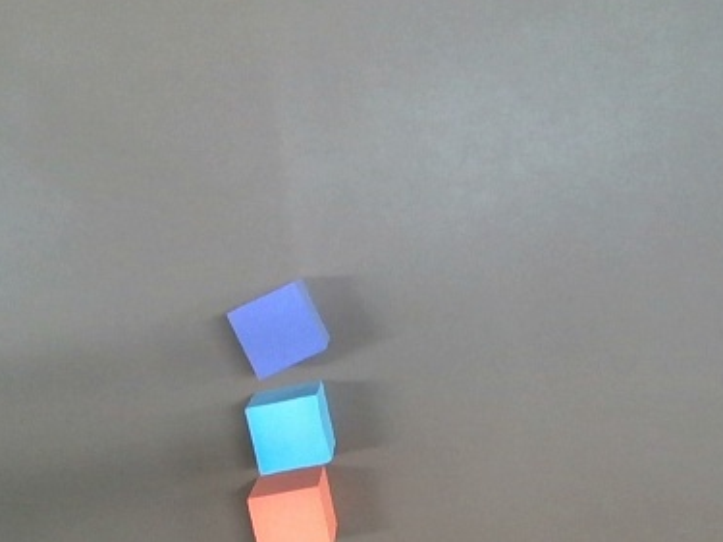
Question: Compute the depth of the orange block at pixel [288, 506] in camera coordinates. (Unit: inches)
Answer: about 24.7 in

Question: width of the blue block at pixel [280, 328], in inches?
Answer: about 2.6 in

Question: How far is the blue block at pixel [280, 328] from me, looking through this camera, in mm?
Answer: about 595 mm

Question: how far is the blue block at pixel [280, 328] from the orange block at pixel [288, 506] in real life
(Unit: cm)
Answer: about 15.2 cm

